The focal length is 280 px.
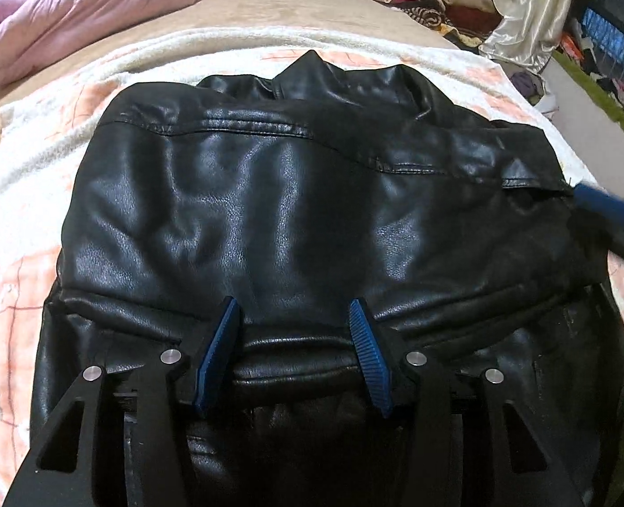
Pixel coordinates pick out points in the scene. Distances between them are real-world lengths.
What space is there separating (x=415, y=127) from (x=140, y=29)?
766mm

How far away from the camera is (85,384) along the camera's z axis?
53 millimetres

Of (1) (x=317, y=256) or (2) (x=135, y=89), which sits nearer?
(1) (x=317, y=256)

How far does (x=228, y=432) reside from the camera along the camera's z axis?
0.093 m

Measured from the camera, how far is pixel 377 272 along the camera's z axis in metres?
0.130

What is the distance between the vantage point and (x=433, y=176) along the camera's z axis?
0.513 ft

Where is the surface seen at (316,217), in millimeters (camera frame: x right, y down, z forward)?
(2, -17, 130)

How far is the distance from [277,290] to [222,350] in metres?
0.038

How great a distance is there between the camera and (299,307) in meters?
0.116

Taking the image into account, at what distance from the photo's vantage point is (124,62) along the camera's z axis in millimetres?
239

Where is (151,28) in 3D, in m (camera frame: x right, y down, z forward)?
(-0.394, -0.563, 0.425)

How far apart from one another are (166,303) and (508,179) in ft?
0.773

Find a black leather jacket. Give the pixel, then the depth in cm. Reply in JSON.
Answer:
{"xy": [249, 200], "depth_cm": 12.9}

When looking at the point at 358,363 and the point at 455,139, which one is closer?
the point at 358,363

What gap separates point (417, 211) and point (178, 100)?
165 millimetres

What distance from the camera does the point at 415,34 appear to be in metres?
0.564

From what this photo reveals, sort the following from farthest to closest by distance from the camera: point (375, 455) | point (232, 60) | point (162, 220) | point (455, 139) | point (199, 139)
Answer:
point (232, 60) > point (455, 139) > point (199, 139) > point (162, 220) > point (375, 455)

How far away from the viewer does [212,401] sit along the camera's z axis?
0.225ft
